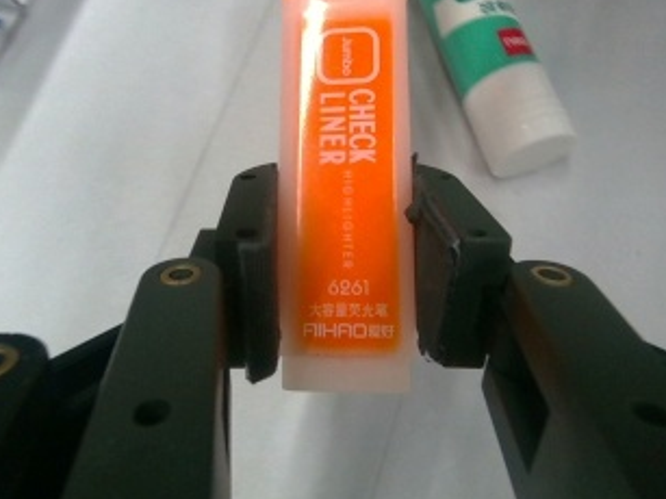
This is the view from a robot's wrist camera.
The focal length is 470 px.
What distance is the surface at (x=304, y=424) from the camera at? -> I'd estimate 5.7 in.
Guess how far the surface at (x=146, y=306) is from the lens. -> Somewhere near 2.4 in.
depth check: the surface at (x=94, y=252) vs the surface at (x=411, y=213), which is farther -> It's the surface at (x=94, y=252).
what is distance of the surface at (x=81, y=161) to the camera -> Close to 6.9 in.
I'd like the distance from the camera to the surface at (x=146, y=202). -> Its depth is about 6.6 in.
